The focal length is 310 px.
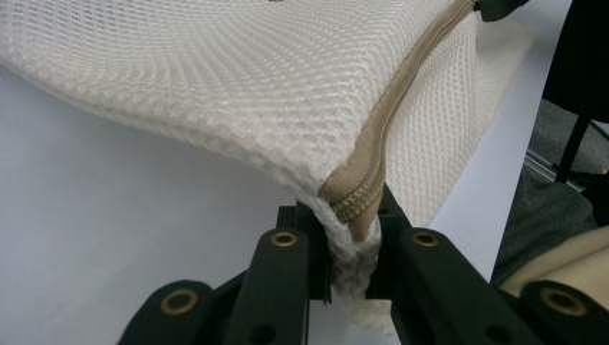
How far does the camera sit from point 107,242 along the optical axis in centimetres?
11.0

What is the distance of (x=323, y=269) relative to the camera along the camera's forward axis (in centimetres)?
7.7

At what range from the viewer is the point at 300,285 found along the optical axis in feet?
0.186

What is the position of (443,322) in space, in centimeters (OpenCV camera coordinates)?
(2.3, 2.5, 5.1)

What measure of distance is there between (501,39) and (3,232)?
0.321 metres

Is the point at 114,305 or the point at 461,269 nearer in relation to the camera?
the point at 461,269

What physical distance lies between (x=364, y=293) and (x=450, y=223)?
0.085m

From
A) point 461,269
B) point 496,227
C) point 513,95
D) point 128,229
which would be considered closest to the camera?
point 461,269

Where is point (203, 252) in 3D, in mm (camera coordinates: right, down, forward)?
(-38, 30, 116)

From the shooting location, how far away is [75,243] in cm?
10.7

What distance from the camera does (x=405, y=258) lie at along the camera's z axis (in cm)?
6.6

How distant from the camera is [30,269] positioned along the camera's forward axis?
10.0 centimetres

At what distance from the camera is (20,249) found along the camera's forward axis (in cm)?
10.2

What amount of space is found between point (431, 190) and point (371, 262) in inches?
2.99

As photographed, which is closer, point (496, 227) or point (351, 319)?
point (351, 319)

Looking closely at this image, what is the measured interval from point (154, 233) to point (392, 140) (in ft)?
0.350

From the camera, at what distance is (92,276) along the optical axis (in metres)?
0.103

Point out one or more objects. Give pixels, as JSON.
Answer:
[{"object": "zipper", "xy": [401, 92]}]
